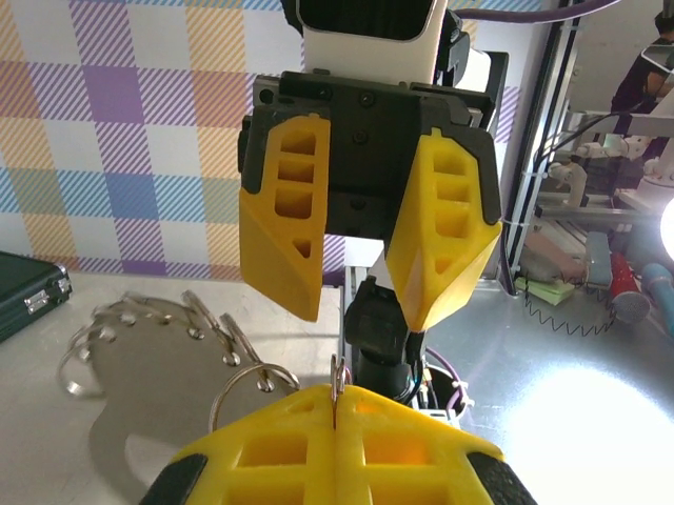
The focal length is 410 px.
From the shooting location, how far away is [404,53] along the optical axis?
0.509ft

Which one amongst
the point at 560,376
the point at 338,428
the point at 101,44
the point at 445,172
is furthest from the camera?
the point at 101,44

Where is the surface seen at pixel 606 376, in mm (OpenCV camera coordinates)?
(375, 167, 558)

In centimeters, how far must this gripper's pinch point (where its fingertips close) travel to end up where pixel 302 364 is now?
48.1

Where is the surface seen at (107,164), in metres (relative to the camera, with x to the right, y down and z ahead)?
(-0.398, -0.160, 0.733)

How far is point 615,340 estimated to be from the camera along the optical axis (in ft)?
2.050

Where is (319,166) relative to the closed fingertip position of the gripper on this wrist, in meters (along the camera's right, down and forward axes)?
(-0.004, -0.062, 0.033)

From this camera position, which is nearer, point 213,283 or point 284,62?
point 284,62

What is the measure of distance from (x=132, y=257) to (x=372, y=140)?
776 mm

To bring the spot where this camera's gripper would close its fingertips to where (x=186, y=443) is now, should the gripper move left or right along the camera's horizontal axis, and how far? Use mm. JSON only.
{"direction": "left", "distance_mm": 153}

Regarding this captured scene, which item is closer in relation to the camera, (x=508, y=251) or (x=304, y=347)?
(x=304, y=347)

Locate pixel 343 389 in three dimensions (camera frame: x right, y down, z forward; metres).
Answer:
(0.003, 0.029, 0.087)

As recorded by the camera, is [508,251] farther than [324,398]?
Yes

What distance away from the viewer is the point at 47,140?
0.716 metres

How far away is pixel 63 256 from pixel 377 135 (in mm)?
865

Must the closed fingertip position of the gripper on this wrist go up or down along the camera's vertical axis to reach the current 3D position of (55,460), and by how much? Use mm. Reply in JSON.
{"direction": "down", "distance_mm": 174}

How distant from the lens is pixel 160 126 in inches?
27.51

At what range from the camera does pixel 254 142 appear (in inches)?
5.04

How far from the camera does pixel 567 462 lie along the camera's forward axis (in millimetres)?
440

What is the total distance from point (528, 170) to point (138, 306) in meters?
0.666

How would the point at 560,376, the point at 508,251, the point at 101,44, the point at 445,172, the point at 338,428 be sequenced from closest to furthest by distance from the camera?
the point at 338,428 → the point at 445,172 → the point at 560,376 → the point at 101,44 → the point at 508,251

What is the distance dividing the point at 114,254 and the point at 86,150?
204 mm

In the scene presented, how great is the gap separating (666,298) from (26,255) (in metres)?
1.183

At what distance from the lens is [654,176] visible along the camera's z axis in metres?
1.100

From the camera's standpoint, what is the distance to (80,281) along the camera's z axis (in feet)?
2.321

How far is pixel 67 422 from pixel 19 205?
0.518 metres

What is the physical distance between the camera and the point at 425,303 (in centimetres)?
11.1
